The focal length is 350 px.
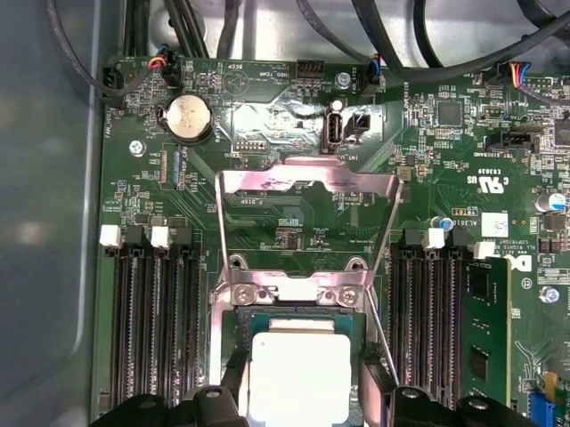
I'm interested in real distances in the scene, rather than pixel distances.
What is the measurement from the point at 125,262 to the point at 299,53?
0.133m

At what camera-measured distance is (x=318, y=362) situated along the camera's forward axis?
0.141 metres

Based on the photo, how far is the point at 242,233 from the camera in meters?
0.163

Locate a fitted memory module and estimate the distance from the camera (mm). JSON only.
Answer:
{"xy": [485, 329], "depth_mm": 144}

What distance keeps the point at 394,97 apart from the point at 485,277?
9.1 cm

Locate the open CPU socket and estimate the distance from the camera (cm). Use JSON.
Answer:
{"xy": [290, 294], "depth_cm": 15.6}

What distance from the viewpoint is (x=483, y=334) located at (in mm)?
145

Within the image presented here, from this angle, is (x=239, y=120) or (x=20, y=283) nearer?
(x=20, y=283)

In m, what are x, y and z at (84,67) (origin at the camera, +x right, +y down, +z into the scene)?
(-0.085, -0.064, 0.149)

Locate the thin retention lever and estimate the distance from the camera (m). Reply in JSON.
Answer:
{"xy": [378, 332], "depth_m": 0.162}

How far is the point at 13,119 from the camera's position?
0.108 metres

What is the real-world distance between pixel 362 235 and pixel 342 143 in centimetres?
4.4

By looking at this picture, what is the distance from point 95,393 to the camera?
6.12 inches

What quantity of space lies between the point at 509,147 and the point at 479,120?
19mm

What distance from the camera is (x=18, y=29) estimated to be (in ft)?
0.359

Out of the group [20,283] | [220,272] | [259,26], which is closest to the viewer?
[20,283]

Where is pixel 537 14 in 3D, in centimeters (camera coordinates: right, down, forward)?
(11.5, -9.3, 15.9)

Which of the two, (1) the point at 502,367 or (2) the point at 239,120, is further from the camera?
(2) the point at 239,120

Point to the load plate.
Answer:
[307, 179]

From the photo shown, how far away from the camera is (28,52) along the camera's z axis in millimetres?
114

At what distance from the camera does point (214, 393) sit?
0.327 feet
